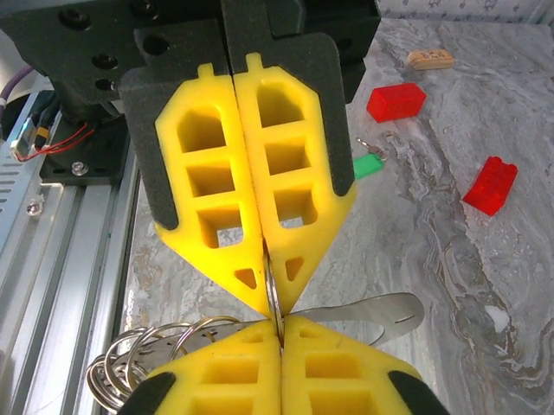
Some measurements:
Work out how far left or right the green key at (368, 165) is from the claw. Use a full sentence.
Seen from the wrist camera, the green key at (368, 165) is offset from the fingertips by 9.5 centimetres to the right.

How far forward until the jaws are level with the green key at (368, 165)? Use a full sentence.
The forward distance from the fingertips along the gripper's pointing direction to the green key at (368, 165) is 27.2 centimetres.

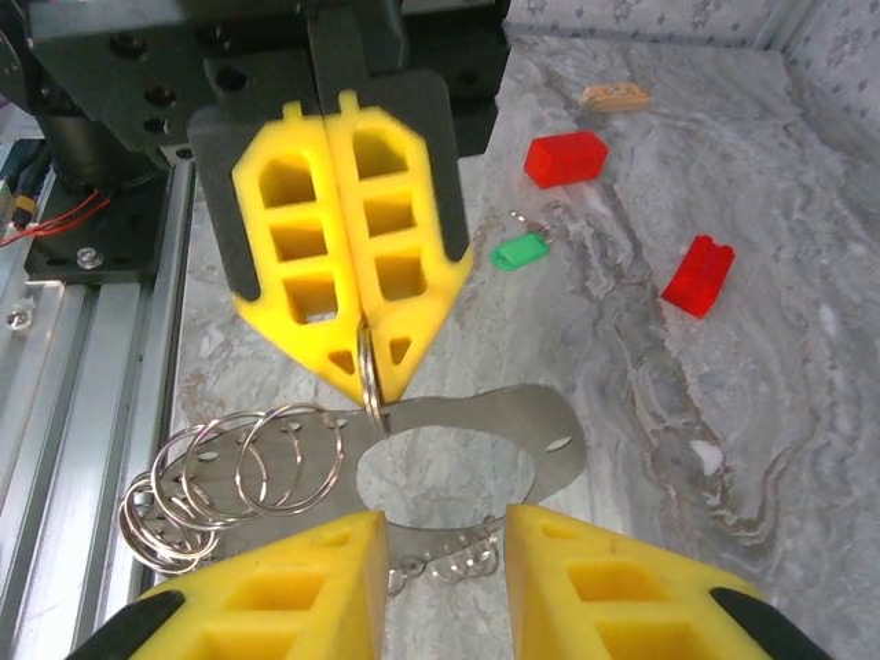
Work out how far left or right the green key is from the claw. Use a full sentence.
Seen from the wrist camera, the green key is offset from the fingertips by 5.7 centimetres to the right.

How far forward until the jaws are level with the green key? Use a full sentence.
The forward distance from the fingertips along the gripper's pointing direction to the green key is 30.4 centimetres.

